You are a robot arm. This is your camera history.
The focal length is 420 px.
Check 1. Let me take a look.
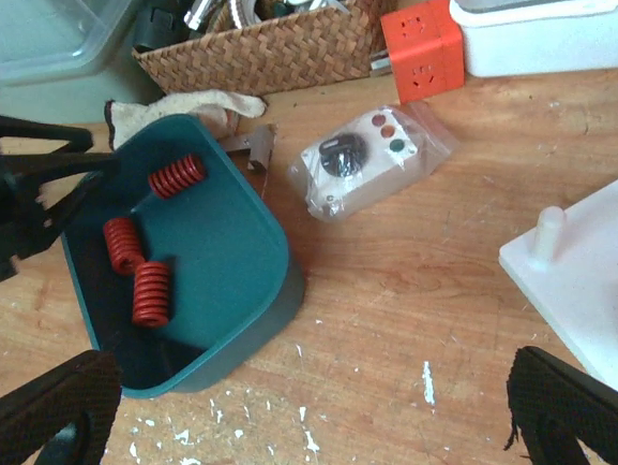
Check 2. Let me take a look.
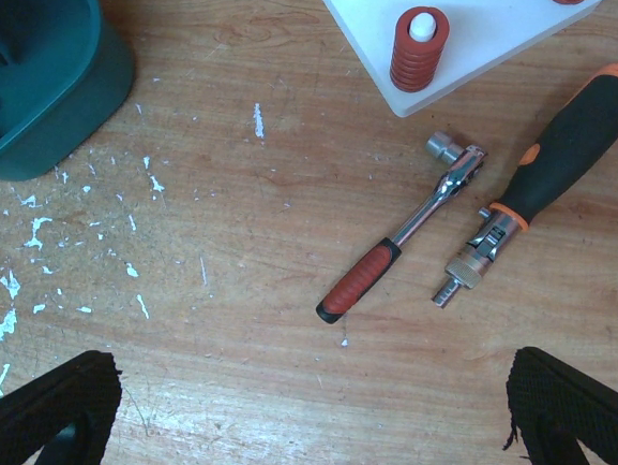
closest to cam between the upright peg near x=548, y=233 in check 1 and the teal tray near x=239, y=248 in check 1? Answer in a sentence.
It looks like the upright peg is nearer.
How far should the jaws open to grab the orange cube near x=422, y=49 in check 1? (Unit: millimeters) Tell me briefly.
The orange cube near x=422, y=49 in check 1: about 59 mm.
